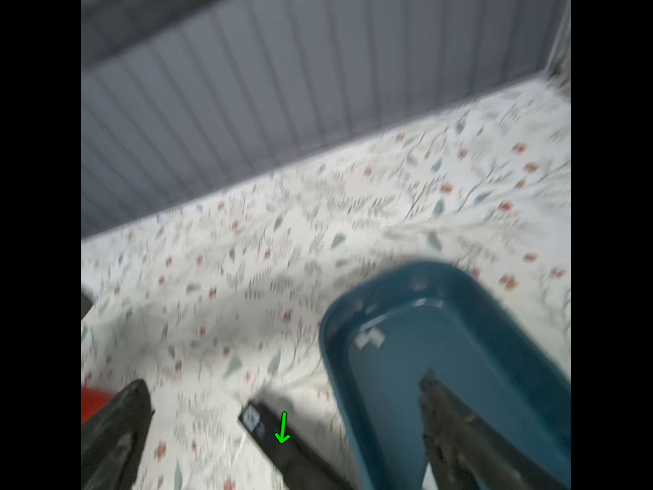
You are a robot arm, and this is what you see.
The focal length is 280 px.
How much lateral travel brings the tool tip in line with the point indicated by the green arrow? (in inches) Left 0.1 inches.
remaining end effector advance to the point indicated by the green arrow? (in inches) 3.7 inches.
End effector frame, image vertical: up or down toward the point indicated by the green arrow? Down.
